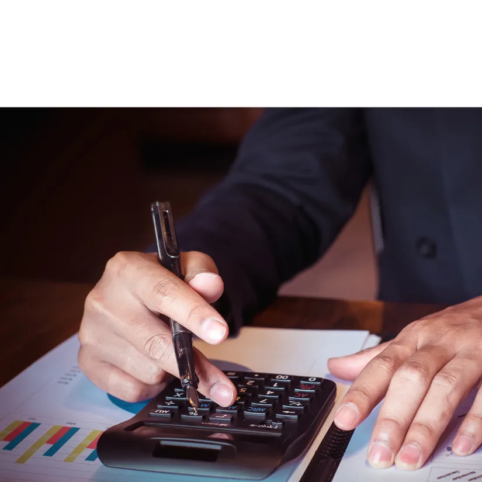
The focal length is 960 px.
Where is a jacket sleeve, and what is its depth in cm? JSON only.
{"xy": [278, 203], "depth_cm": 82.5}
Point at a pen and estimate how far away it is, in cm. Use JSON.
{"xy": [176, 328], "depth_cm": 55.1}
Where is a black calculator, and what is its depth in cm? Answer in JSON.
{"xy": [223, 430], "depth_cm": 52.2}
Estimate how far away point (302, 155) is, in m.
0.860
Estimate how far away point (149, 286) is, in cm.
56.1
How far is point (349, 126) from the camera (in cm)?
88.1
